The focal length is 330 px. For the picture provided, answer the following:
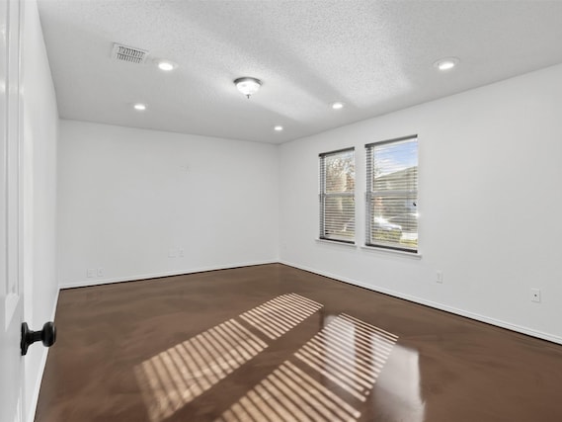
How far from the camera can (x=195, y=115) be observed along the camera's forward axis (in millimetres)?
4778

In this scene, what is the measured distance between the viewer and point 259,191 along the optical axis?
684 centimetres

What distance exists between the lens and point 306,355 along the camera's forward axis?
110 inches

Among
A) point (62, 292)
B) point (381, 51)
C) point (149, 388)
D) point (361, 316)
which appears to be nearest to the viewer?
point (149, 388)

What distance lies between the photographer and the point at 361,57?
2.89 m

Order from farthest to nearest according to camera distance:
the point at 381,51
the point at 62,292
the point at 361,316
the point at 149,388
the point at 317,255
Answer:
the point at 317,255
the point at 62,292
the point at 361,316
the point at 381,51
the point at 149,388

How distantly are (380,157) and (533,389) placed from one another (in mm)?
3282

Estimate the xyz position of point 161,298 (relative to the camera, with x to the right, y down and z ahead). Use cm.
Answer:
(-159, 117, 448)

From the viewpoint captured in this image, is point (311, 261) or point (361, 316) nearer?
point (361, 316)

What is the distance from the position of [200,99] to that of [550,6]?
11.1 ft

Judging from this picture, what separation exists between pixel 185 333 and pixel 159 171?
3.30m

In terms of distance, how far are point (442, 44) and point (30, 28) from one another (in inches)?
112

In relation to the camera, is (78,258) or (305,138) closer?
(78,258)

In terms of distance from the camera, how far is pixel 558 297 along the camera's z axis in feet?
9.76

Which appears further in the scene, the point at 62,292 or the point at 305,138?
the point at 305,138

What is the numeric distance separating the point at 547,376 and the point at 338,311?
1988 mm

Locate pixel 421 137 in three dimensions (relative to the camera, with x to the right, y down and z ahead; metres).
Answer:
(1.80, -0.93, 4.16)

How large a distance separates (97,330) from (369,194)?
3833 millimetres

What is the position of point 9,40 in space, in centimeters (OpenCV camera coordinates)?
(-50, -31, 62)

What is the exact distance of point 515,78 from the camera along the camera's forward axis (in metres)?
3.26

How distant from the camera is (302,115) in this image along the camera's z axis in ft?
15.5

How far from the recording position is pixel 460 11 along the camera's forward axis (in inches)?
86.9

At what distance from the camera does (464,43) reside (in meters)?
2.62
